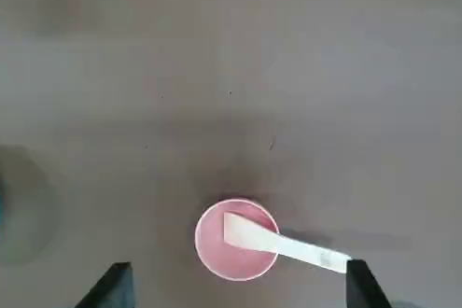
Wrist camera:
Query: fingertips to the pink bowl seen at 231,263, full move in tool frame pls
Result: left 1.5 inches; down 6.8 inches; forward 14.0 inches
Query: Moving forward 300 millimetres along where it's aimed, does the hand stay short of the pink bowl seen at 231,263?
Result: yes
